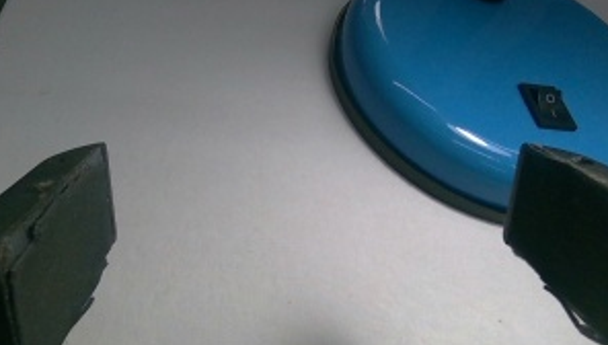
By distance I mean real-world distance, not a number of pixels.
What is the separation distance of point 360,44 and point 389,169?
0.051 m

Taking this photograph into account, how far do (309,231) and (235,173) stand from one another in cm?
3.3

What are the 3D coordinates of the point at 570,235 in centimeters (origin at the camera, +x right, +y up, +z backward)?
(4.7, -1.1, -8.5)

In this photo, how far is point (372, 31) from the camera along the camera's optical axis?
18.0cm

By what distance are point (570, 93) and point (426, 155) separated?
0.222ft

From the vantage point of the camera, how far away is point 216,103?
0.568 ft

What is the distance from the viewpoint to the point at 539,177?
0.296 ft

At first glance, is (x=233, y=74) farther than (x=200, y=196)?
Yes

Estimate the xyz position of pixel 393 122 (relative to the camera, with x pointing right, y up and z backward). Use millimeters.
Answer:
(32, 19, -168)

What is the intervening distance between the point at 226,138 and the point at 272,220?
3.7 cm

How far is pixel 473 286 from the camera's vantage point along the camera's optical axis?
0.156 meters

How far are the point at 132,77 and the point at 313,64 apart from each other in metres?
0.077

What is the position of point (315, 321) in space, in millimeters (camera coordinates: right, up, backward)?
(3, -45, -137)

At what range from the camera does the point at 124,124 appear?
158mm

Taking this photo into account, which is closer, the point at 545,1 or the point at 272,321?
the point at 272,321

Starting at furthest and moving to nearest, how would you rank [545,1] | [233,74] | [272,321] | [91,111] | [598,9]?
1. [598,9]
2. [545,1]
3. [233,74]
4. [91,111]
5. [272,321]

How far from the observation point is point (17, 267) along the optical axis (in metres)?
0.058

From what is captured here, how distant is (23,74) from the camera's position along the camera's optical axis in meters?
0.160

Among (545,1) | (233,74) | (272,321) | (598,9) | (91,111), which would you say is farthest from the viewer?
(598,9)

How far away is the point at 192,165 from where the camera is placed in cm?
15.6

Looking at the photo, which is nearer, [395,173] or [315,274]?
[315,274]

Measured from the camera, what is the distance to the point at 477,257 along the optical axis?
0.162 m

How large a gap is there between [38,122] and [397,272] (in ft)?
0.445
